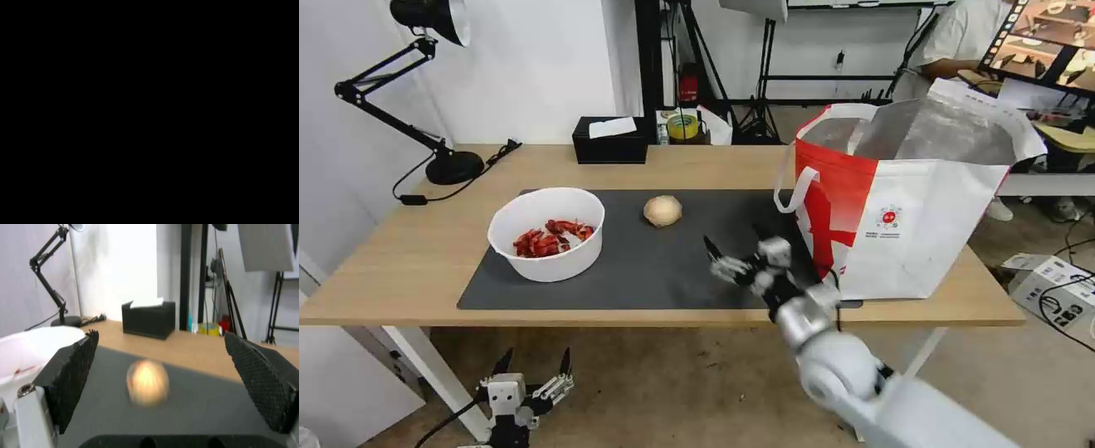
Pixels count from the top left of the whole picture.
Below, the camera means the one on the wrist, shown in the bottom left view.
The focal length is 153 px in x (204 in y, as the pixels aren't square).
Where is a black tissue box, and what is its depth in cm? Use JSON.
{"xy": [149, 318], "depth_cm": 59.6}
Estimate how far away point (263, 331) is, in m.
2.48
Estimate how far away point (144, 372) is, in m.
0.31
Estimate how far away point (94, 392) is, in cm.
35.8
